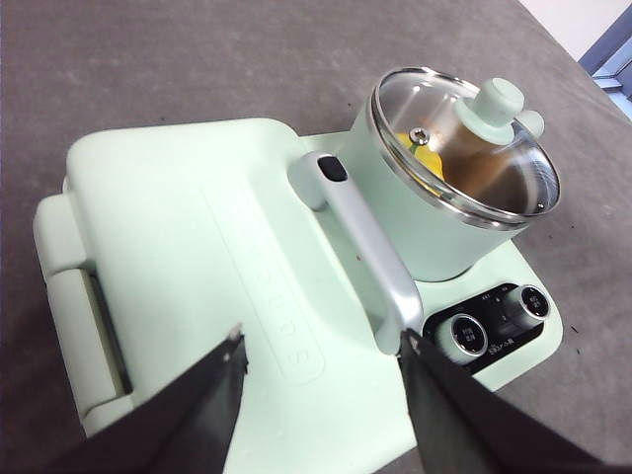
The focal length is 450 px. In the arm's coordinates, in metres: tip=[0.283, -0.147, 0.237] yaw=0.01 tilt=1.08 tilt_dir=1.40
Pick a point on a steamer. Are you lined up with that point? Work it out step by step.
Steamer: pixel (415, 222)
Spot straight below the gripper: (245, 442)
Error right in the picture ≈ 0.097 m
Error up in the picture ≈ 0.144 m
Picture right, in the arm's axes = (cos(yaw), sin(yaw)) = (cos(0.01), sin(0.01)) = (1.000, 0.010)
Picture up, in the arm's axes = (-sin(yaw), cos(yaw)) = (-0.010, 1.000)
Move = error right · picture right + error up · picture up = 0.097 · (1.000, 0.010) + 0.144 · (-0.010, 1.000) = (0.096, 0.145) m
Target = tip + move = (0.283, -0.147) + (0.096, 0.145) = (0.379, -0.002) m
Length of the move = √(0.096² + 0.145²) = 0.174 m
Lined up (within 0.02 m)? 0.174 ≥ 0.02, so no
